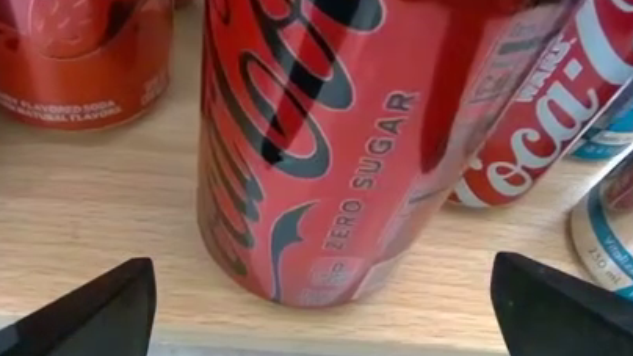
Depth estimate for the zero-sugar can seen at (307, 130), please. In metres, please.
Maybe 0.091 m.
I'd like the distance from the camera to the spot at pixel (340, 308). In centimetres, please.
I'd estimate 15.8 cm.
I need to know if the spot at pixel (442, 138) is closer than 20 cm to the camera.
yes
